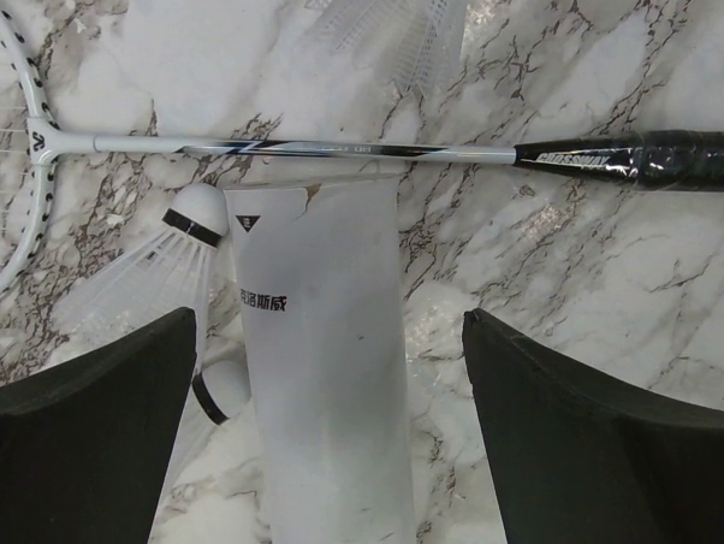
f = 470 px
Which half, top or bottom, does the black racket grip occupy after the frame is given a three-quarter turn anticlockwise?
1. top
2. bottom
2
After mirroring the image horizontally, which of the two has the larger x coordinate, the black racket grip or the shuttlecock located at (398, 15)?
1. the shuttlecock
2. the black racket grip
1
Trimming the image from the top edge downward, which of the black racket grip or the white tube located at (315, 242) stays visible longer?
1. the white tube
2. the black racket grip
1
